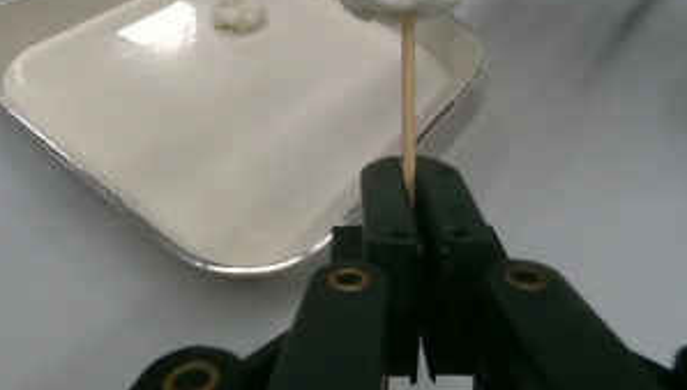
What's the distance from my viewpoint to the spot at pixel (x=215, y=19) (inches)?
Roughly 7.9 inches.

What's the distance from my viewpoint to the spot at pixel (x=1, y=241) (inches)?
Roughly 5.7 inches.

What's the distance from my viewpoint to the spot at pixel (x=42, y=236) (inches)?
Roughly 5.8 inches.

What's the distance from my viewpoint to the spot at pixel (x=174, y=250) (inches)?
Roughly 5.1 inches.

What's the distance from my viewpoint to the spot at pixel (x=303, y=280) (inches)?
Roughly 5.9 inches.

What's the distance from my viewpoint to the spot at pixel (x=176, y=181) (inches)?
Roughly 6.3 inches.

